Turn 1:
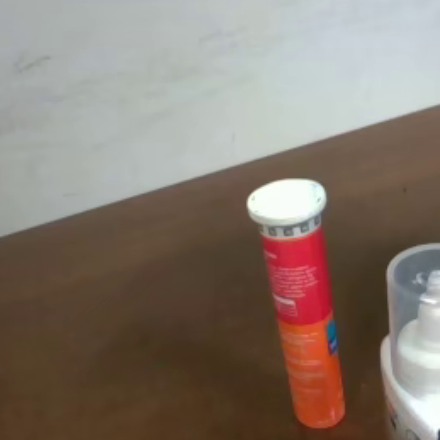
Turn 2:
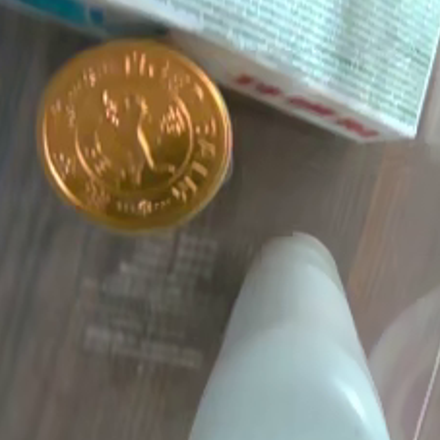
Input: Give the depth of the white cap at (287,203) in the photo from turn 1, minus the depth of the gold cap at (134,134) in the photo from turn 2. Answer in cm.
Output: 11.4
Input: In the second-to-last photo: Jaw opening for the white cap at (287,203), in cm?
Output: 3.4
